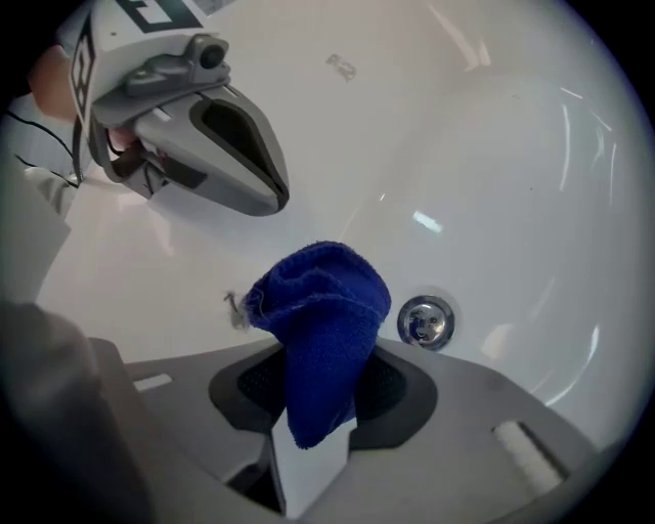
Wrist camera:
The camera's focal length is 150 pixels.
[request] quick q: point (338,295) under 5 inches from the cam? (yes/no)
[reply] Yes
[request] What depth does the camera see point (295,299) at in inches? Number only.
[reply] 2.9
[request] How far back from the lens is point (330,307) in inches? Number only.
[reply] 2.8
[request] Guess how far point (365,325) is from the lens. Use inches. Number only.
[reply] 2.8
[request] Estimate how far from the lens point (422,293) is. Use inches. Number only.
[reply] 7.1
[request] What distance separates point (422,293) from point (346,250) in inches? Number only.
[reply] 5.9
